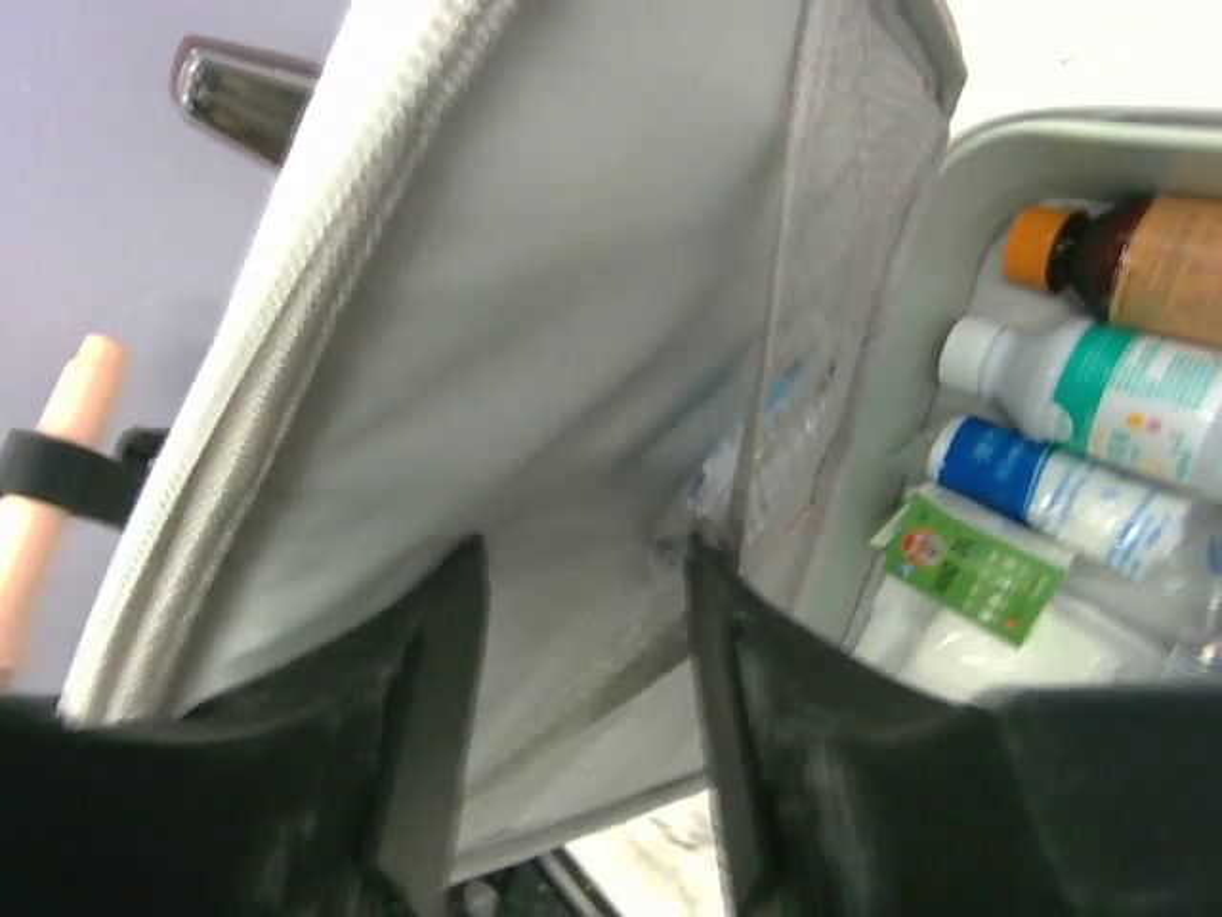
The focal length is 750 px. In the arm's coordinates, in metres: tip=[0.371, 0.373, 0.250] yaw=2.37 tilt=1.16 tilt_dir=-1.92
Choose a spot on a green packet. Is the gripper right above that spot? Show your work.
Green packet: pixel (990, 572)
Going straight down, the gripper lands at: (585, 561)
Error right in the picture ≈ 0.021 m
Error up in the picture ≈ -0.007 m
Picture right, in the arm's axes = (cos(yaw), sin(yaw)) = (cos(2.37), sin(2.37)) = (-0.717, 0.697)
Picture up, in the arm's axes = (-sin(yaw), cos(yaw)) = (-0.697, -0.717)
Move = error right · picture right + error up · picture up = 0.021 · (-0.717, 0.697) + (-0.007) · (-0.697, -0.717) = (-0.010, 0.020) m
Target = tip + move = (0.371, 0.373) + (-0.010, 0.020) = (0.361, 0.393) m
Distance to move = √((-0.010)² + 0.020²) = 0.022 m
Lined up (within 0.02 m)? 0.022 ≥ 0.02, so no
